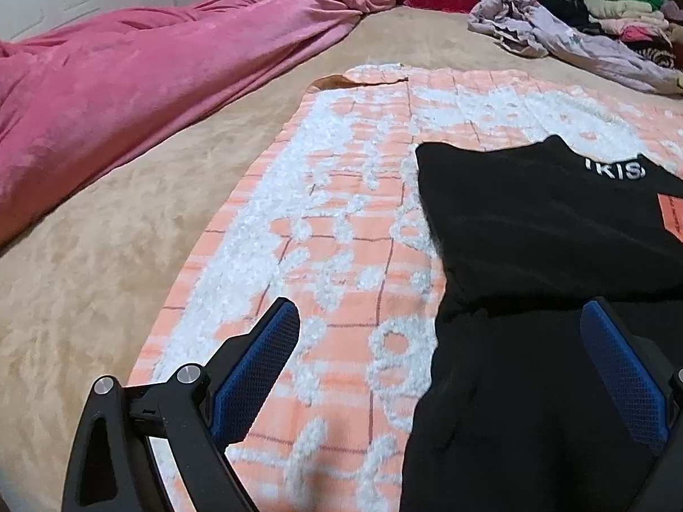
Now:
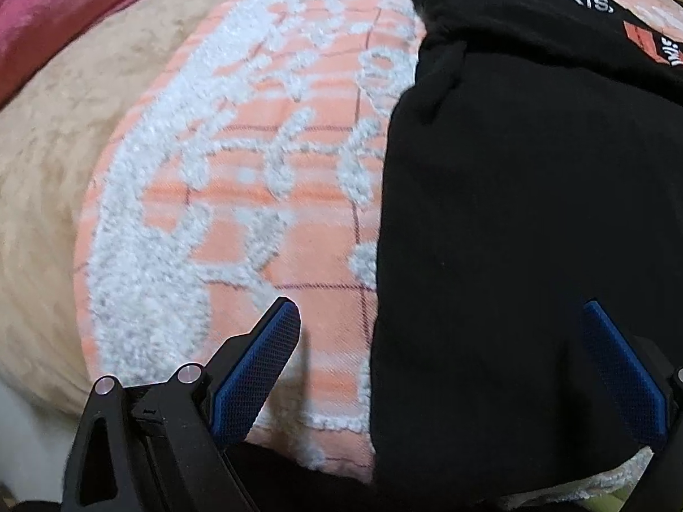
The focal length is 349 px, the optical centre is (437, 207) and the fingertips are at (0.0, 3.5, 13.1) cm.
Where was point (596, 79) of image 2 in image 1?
[626, 311]
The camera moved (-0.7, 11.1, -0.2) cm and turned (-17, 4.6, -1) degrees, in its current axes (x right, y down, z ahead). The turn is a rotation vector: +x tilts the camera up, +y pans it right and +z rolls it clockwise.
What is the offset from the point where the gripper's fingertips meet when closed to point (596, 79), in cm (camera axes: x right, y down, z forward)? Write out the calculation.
In image 1: (626, 311)
Lens distortion: too large to triangulate
Depth ≈ 23.4 cm
Right of the camera ≈ 12.1 cm
Down from the camera ≈ -9.7 cm
From the fingertips = (right, down, depth) - fingertips = (12.1, -9.7, 23.4) - (0.0, 3.5, 13.1) = (12.1, -13.2, 10.3) cm
Would closing now pinch that exact spot? no
